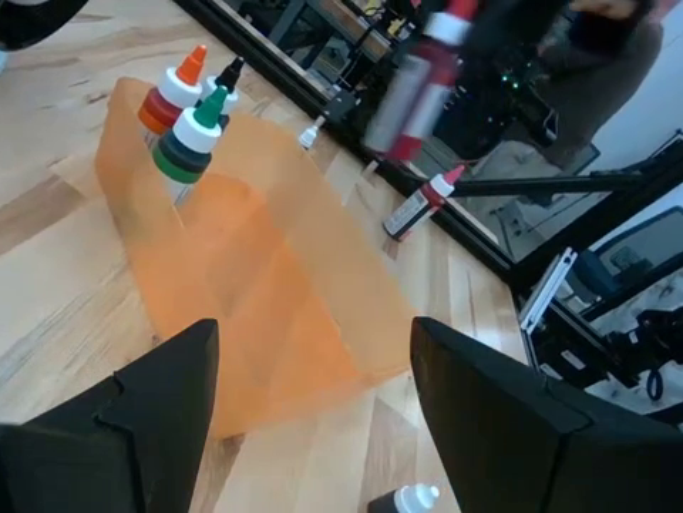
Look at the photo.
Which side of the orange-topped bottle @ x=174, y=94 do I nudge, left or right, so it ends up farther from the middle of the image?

right

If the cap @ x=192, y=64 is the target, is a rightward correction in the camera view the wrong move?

yes

